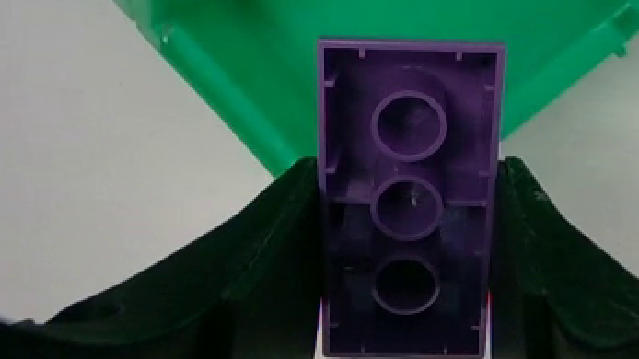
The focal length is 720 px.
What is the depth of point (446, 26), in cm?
29.3
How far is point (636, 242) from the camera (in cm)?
30.4
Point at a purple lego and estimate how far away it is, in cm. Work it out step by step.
Location: (407, 109)
Edge pixels: (411, 43), (411, 356)
Span in the image = 356 − 43 = 313 px
Actual span ≈ 6.0 cm
Depth = focal length × actual span ÷ span in the image = 720 × 6.0 ÷ 313 = 13.8 cm
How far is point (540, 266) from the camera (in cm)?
9.0
